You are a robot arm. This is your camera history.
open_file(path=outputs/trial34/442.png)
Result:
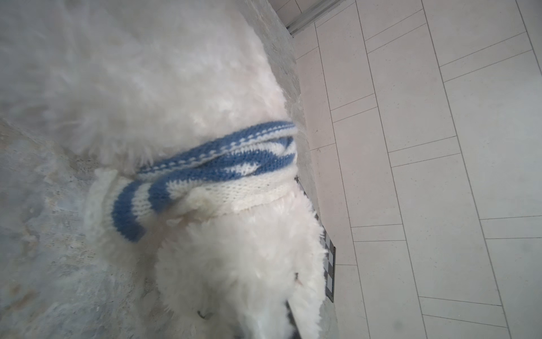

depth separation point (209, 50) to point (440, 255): 35.1 cm
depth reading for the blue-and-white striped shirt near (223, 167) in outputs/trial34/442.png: 8.0 cm
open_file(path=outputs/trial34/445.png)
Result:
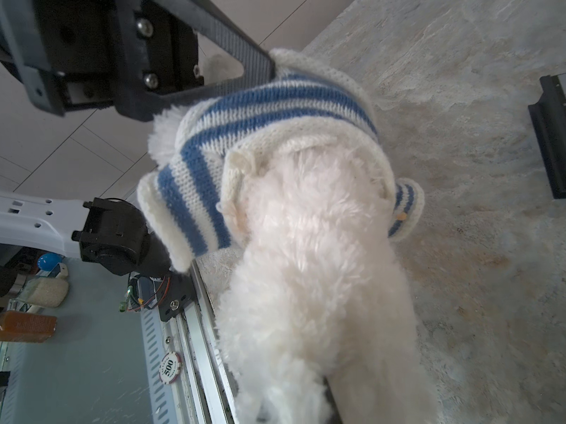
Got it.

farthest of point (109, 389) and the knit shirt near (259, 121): point (109, 389)
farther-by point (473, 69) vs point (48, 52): 24.3 cm
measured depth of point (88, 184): 61.5 cm
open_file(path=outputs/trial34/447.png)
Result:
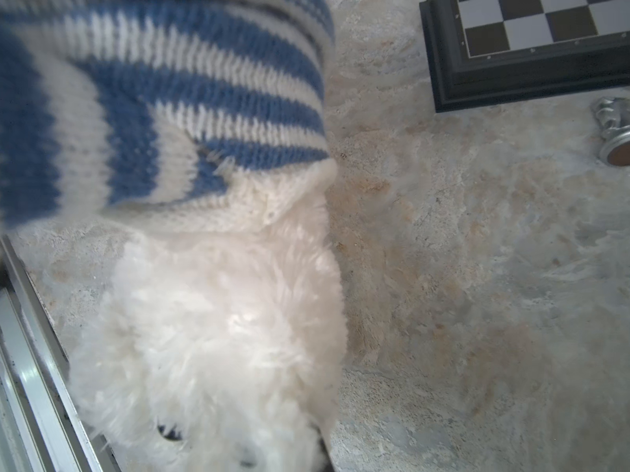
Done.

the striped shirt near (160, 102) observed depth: 6.0 cm
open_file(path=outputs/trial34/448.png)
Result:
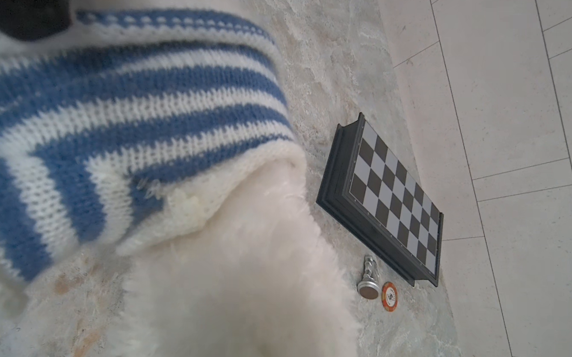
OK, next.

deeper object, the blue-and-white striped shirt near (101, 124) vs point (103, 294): point (103, 294)
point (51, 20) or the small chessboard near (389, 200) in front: point (51, 20)
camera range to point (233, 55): 10.5 cm
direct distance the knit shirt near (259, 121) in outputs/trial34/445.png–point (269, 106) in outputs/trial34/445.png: 0.9 cm
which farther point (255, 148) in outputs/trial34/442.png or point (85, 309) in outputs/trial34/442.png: point (85, 309) in outputs/trial34/442.png
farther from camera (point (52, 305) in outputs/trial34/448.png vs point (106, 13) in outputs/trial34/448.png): point (52, 305) in outputs/trial34/448.png
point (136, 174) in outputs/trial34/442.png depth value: 8.3 cm
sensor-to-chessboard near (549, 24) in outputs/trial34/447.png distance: 23.8 cm
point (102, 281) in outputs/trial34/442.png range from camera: 14.5 cm
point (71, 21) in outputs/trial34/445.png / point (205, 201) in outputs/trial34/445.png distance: 8.9 cm
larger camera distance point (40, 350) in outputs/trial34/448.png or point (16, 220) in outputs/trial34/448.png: point (40, 350) in outputs/trial34/448.png
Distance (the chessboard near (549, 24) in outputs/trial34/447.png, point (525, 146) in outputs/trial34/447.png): 8.0 cm
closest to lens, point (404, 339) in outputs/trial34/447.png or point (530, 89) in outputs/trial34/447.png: point (404, 339) in outputs/trial34/447.png
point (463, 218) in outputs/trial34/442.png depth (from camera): 42.0 cm
